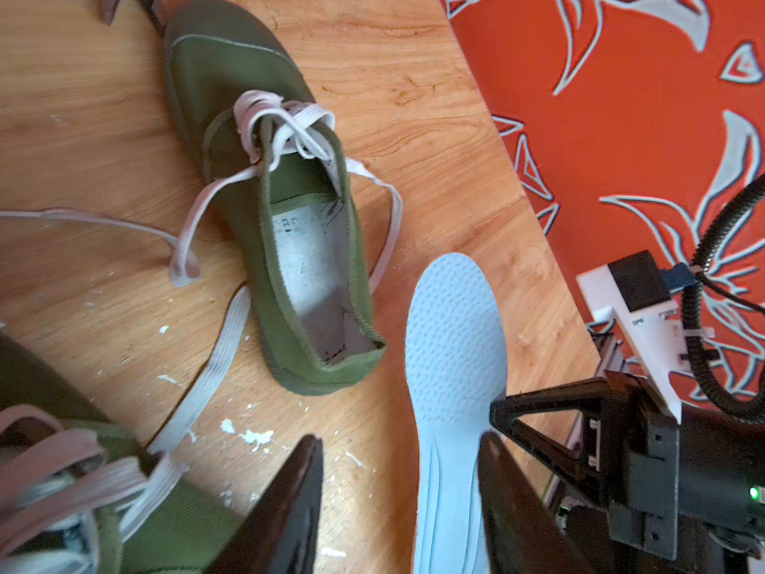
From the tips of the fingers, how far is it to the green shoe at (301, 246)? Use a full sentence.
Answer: The Euclidean distance from the gripper fingertips to the green shoe at (301, 246) is 188 mm.
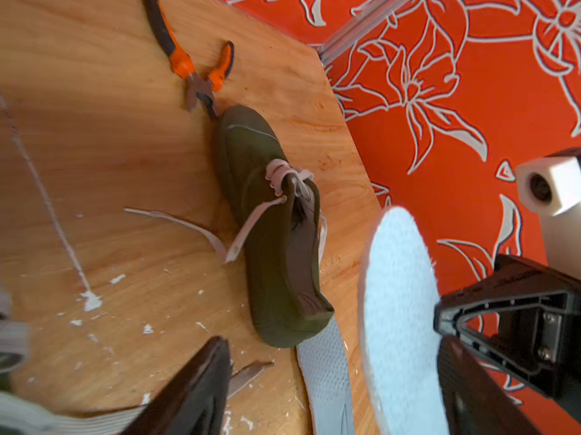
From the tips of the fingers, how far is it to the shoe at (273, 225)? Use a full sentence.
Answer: The Euclidean distance from the gripper fingertips to the shoe at (273, 225) is 198 mm.
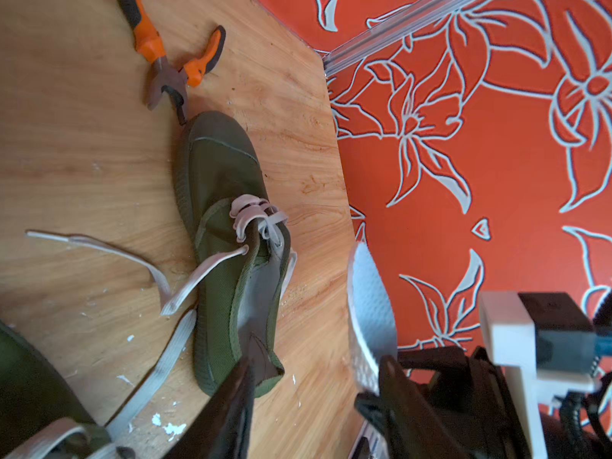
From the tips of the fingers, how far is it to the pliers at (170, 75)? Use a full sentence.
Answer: The Euclidean distance from the gripper fingertips to the pliers at (170, 75) is 272 mm.
